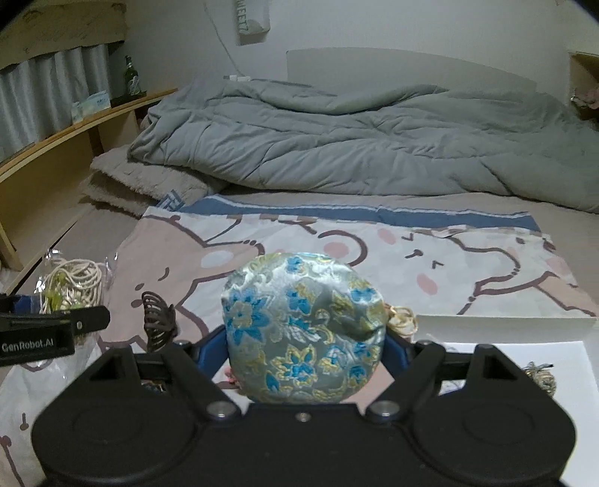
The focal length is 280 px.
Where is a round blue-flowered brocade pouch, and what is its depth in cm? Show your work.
Location: (303, 330)
Endpoints: (225, 328), (386, 328)
Span in the image = 386 - 225 = 161 px
Real span: about 7.1 cm
Distance = focal length * real span / span in the image = 280 * 7.1 / 161 = 12.3 cm
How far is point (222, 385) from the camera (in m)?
0.30
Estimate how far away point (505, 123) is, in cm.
71.6
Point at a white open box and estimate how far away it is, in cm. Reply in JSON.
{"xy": [517, 337], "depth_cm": 28.6}
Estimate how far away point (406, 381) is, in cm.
6.7
